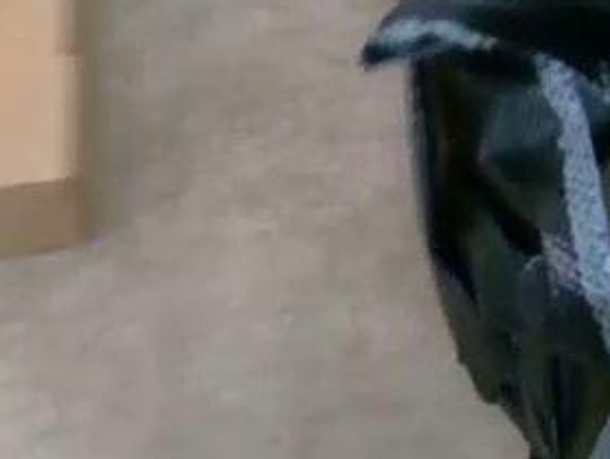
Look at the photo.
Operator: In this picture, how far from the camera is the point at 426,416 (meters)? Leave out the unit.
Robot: 0.384
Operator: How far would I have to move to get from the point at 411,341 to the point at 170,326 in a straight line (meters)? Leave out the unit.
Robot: 0.134
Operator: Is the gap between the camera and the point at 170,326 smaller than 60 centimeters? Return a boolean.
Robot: True
